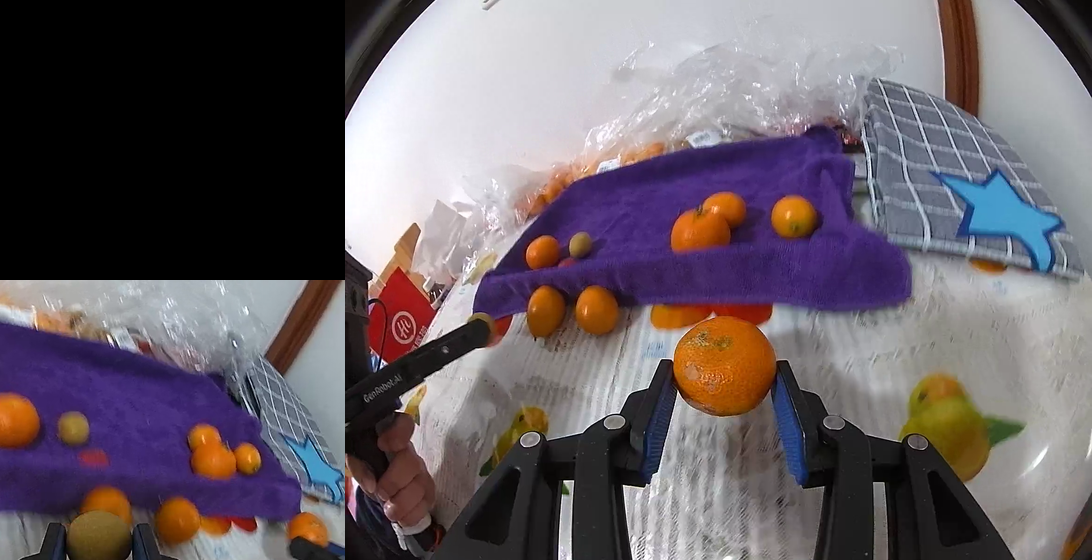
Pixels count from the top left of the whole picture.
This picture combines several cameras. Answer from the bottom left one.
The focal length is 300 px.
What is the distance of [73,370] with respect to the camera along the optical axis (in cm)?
32.5

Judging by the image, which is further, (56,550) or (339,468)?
(339,468)

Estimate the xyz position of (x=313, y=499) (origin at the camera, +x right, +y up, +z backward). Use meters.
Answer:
(0.216, -0.109, -0.407)

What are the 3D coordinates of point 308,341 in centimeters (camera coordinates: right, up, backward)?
(36.9, 21.1, -73.3)

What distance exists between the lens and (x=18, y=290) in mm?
339

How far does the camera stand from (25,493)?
6.03 inches

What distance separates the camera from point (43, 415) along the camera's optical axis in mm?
238

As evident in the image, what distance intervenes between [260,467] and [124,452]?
6.73 inches

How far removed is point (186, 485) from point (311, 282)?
0.715m

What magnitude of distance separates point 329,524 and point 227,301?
1.148 ft

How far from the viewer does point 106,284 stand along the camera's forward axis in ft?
1.367

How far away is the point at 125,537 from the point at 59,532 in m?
0.025

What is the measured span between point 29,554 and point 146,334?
0.345m

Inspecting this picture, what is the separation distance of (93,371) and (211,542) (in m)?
0.231

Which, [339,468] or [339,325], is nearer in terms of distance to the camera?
[339,468]

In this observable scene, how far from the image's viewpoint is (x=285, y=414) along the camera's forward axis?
1.770 feet

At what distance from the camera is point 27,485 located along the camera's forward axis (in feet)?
0.499

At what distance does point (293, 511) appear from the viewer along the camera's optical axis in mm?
307

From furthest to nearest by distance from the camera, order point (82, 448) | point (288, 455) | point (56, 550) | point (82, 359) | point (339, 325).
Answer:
point (339, 325)
point (288, 455)
point (82, 359)
point (82, 448)
point (56, 550)

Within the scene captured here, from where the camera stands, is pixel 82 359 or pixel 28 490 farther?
pixel 82 359

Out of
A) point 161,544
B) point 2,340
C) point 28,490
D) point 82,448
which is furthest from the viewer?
point 2,340

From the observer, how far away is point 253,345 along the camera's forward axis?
18.65 inches

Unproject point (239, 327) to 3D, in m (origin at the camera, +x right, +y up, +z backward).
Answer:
(0.110, 0.145, -0.458)
